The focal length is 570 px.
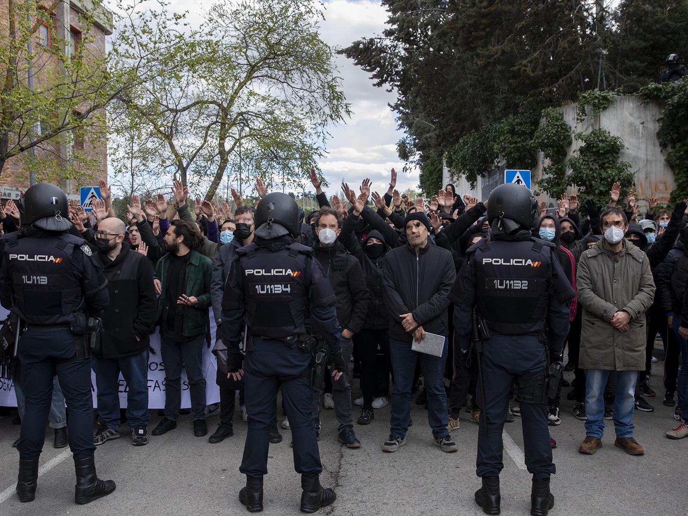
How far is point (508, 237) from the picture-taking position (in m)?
4.15

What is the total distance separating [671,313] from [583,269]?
1.77 meters

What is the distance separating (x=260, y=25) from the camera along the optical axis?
18.5 m

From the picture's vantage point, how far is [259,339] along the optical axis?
163 inches

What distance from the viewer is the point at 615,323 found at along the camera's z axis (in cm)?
503

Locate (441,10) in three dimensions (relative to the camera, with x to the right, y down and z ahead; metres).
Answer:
(4.08, -10.37, 24.02)

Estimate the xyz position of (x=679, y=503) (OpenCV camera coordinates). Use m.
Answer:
(2.39, 1.75, 4.07)

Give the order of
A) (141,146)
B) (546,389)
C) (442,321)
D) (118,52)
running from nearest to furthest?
(546,389)
(442,321)
(118,52)
(141,146)

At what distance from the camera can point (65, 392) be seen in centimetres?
429

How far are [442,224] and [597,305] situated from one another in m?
2.35

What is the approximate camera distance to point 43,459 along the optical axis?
198 inches

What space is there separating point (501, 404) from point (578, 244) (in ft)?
11.1

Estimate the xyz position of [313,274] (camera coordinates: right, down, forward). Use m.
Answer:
(-0.22, 0.12, 4.14)

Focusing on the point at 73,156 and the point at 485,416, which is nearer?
the point at 485,416

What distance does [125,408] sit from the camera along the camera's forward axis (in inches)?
242

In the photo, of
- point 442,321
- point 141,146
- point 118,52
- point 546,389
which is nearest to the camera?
point 546,389

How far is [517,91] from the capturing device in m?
20.7

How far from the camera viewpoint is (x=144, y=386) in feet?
18.2

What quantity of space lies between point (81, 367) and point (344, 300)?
2414 mm

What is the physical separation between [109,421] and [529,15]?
62.8 feet

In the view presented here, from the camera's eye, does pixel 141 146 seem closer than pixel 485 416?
No

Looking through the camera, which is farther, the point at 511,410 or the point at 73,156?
the point at 73,156

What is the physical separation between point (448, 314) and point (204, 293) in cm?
262
